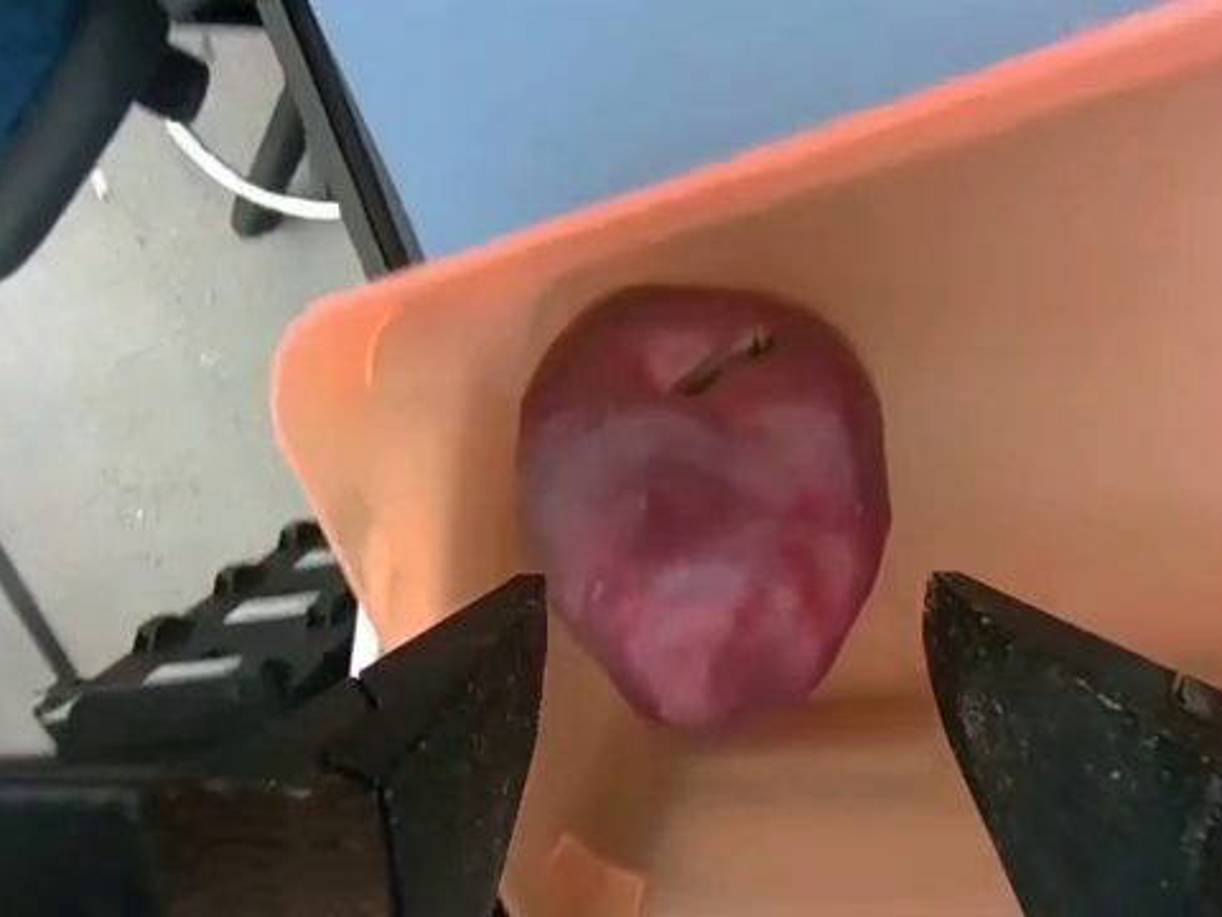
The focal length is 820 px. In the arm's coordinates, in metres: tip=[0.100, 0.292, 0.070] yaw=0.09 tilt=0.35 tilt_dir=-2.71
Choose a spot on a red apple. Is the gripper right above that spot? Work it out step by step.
Red apple: at (701, 513)
Going straight down, the gripper lands at: (779, 490)
Error right in the picture ≈ -0.012 m
Error up in the picture ≈ -0.003 m
Picture right, in the arm's axes = (cos(yaw), sin(yaw)) = (cos(0.09), sin(0.09)) = (0.996, 0.090)
Picture up, in the arm's axes = (-sin(yaw), cos(yaw)) = (-0.090, 0.996)
Move = error right × picture right + error up × picture up = -0.012 × (0.996, 0.090) + (-0.003) × (-0.090, 0.996) = (-0.012, -0.004) m
Goal = tip + move = (0.100, 0.292) + (-0.012, -0.004) = (0.088, 0.288) m
Length of the move = √((-0.012)² + (-0.004)²) = 0.013 m
Lined up (within 0.02 m)? 0.013 < 0.02, so yes
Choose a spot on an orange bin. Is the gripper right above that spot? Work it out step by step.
Orange bin: at (1108, 334)
Going straight down, the gripper lands at: (779, 490)
Error right in the picture ≈ 0.050 m
Error up in the picture ≈ 0.020 m
Picture right, in the arm's axes = (cos(yaw), sin(yaw)) = (cos(0.09), sin(0.09)) = (0.996, 0.090)
Picture up, in the arm's axes = (-sin(yaw), cos(yaw)) = (-0.090, 0.996)
Move = error right × picture right + error up × picture up = 0.050 × (0.996, 0.090) + 0.020 × (-0.090, 0.996) = (0.048, 0.024) m
Goal = tip + move = (0.100, 0.292) + (0.048, 0.024) = (0.148, 0.316) m
Length of the move = √(0.048² + 0.024²) = 0.054 m
Lined up (within 0.02 m)? 0.054 ≥ 0.02, so no
